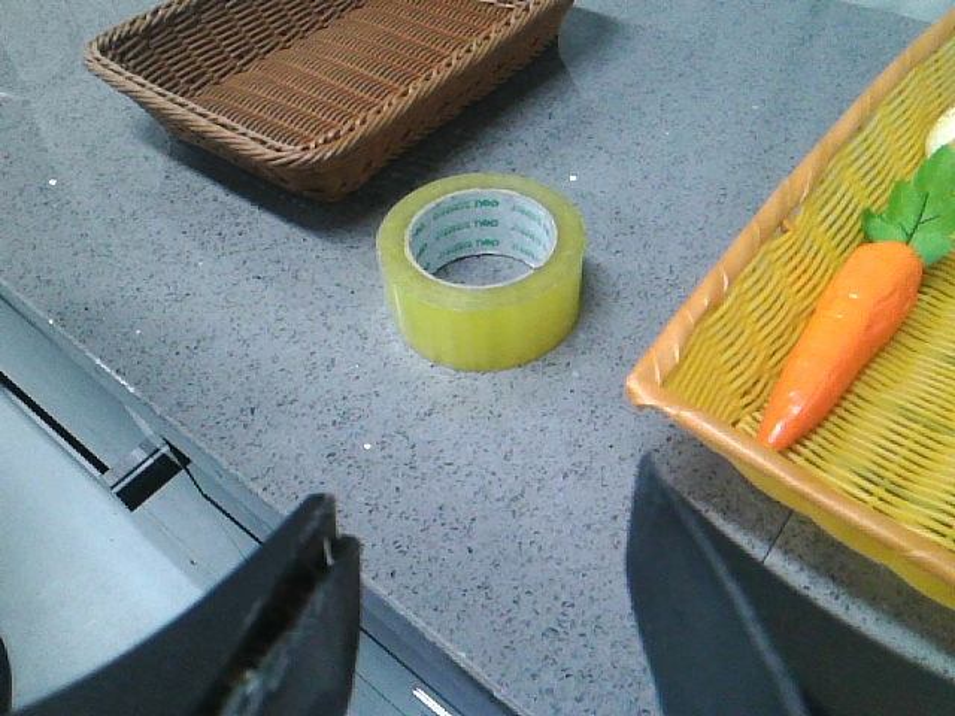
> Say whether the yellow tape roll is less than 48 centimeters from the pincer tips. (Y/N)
Y.
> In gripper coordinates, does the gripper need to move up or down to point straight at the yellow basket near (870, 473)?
down
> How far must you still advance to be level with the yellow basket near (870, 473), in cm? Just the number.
19.1
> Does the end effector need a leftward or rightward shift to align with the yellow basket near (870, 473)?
right
